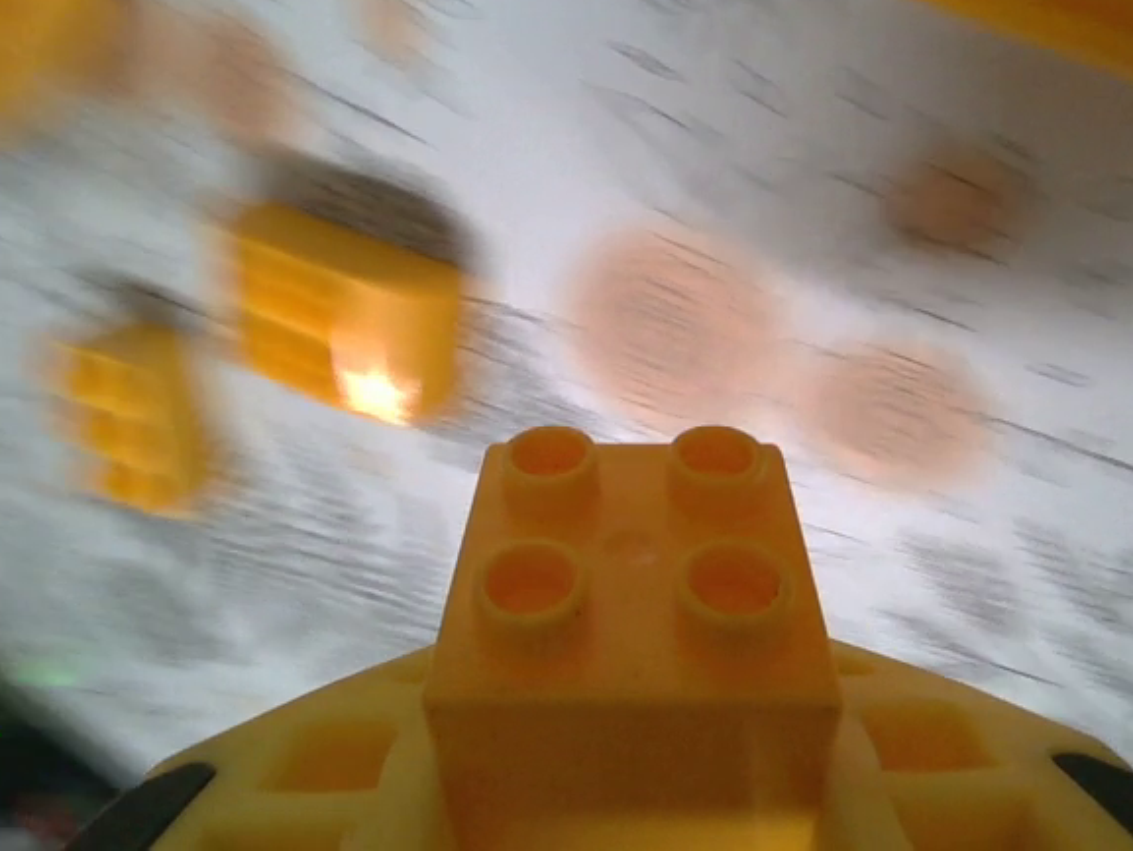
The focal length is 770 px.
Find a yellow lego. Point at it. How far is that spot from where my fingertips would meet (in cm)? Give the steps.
Where the fingertips would meet: pixel (630, 671), depth: about 9.3 cm
Yellow lego: pixel (128, 390), depth: about 18.8 cm
Forward = object depth - fingertip depth = 18.8 - 9.3 = 9.5 cm
Right of the fingertips: about -12.3 cm
Down from the fingertips: about -3.3 cm
Distance = sqrt(forward^2 + right^2 + down^2) = sqrt(9.5^2 + (-12.3)^2 + (-3.3)^2) = 15.9 cm
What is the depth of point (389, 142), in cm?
15.0
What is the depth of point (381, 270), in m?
0.15
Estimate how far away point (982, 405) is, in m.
0.12
